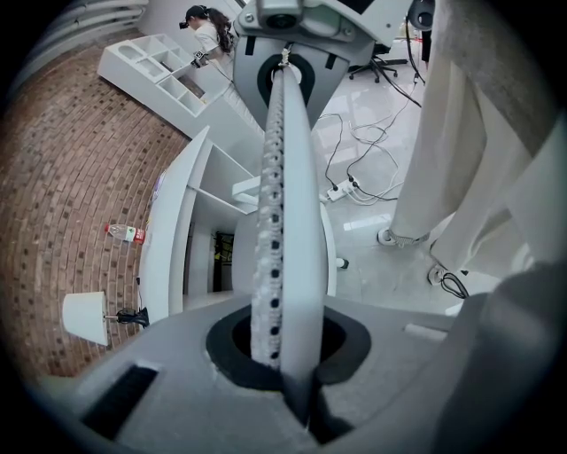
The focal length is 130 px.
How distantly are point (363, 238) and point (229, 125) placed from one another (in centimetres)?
149.5

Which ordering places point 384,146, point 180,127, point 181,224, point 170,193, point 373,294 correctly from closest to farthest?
point 181,224 < point 170,193 < point 373,294 < point 384,146 < point 180,127

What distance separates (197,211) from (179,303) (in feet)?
1.728

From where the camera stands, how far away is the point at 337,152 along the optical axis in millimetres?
976

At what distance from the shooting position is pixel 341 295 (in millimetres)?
707

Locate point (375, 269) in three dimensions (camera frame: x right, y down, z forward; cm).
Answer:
(52.5, 26.0, 66.5)

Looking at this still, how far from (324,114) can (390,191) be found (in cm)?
108.4

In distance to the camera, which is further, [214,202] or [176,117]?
[176,117]

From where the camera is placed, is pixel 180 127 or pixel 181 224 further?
pixel 180 127

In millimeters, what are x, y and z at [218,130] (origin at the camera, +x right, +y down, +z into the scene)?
(-660, -941, 1111)

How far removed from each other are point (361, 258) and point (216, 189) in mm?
1154

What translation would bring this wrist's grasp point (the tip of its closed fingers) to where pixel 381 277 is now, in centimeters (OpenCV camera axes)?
(54.4, 25.3, 52.3)

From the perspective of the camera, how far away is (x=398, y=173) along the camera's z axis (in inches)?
28.45

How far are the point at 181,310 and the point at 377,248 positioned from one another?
99.2cm

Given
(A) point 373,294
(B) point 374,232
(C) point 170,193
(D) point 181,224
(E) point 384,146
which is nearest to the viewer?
(D) point 181,224

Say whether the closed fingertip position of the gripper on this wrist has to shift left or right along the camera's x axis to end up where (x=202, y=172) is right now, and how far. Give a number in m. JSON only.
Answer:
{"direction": "left", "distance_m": 0.397}

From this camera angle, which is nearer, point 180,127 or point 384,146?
point 384,146

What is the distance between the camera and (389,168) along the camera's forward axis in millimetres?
758

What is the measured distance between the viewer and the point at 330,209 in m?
0.891

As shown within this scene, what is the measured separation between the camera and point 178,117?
86.1 centimetres

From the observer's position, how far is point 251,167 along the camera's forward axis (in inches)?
57.53

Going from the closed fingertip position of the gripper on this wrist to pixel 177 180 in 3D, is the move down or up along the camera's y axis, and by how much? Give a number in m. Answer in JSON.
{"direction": "up", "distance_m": 0.254}

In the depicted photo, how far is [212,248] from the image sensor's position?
3.824 ft

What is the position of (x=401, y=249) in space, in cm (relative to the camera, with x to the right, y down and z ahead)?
(67.7, 14.7, 61.9)

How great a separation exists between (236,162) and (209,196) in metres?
0.339

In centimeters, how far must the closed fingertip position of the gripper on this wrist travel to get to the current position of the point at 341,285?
77.1

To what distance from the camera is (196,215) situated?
0.772m
